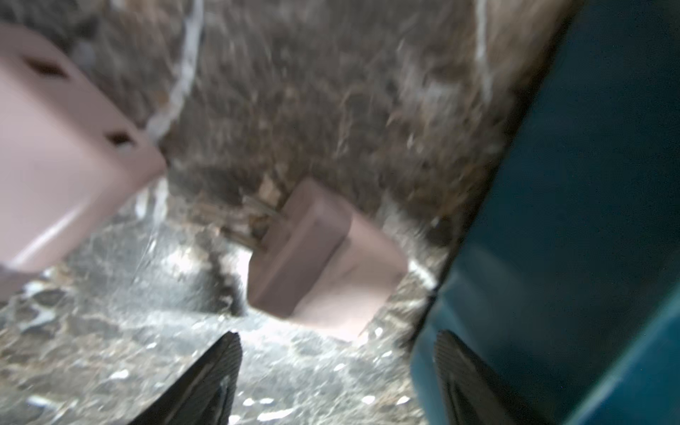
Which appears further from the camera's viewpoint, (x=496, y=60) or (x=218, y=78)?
(x=496, y=60)

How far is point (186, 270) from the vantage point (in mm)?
90

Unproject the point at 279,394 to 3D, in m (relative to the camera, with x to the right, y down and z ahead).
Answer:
(-0.031, 0.094, 0.128)

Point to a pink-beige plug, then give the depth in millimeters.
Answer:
(62, 147), 50 millimeters

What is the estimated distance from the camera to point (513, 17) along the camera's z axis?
0.09m

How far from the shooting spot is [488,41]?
8.8cm

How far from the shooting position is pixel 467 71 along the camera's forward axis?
0.09m

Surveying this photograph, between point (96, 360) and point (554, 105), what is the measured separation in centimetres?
20.0

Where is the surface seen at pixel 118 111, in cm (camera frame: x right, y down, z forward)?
(-6.1, -2.5, 6.7)

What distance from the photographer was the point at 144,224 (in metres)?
0.08

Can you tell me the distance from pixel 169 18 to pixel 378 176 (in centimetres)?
7.9

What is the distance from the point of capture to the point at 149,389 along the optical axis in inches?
4.13

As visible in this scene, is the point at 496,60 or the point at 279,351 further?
the point at 279,351

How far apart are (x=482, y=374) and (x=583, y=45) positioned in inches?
4.34

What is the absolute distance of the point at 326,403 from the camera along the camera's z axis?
0.14 m

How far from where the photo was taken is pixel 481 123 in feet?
0.33

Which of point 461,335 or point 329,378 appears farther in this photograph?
point 329,378

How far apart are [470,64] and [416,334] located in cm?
13.1
